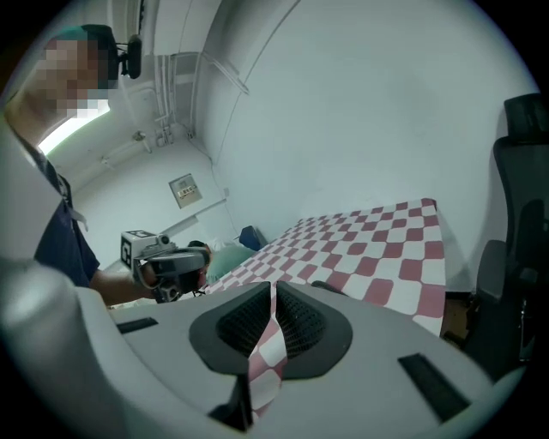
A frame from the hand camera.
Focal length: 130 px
Question: please estimate depth for the small framed panel at (185, 189)
Options: 3.6 ft | 1.8 ft | 7.1 ft | 0.9 ft
Answer: 7.1 ft

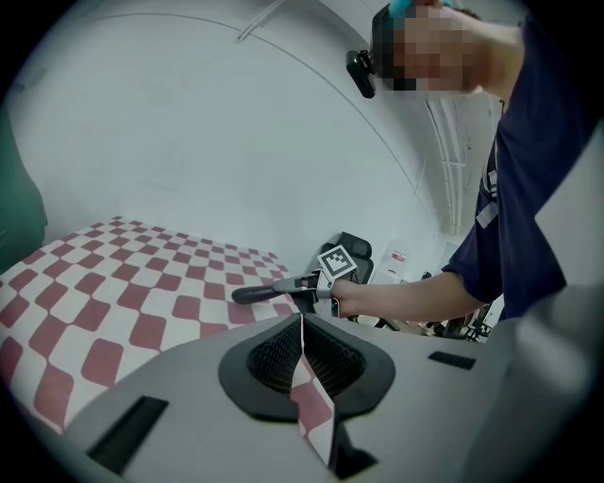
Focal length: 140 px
Question: please estimate depth for the eggplant at (256, 292)
Options: 1.7 ft | 1.1 ft | 2.6 ft
Answer: 1.1 ft

